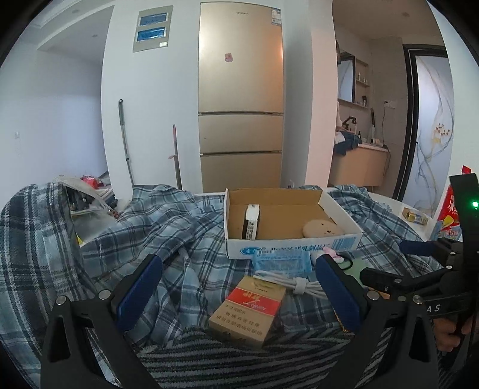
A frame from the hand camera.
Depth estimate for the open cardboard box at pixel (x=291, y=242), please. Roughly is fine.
26cm

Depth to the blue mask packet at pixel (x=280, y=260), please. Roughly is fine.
23cm

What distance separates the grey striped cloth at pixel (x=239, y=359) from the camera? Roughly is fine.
11cm

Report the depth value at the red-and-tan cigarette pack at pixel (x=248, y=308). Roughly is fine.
16cm

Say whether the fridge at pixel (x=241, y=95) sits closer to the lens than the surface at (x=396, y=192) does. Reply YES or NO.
YES

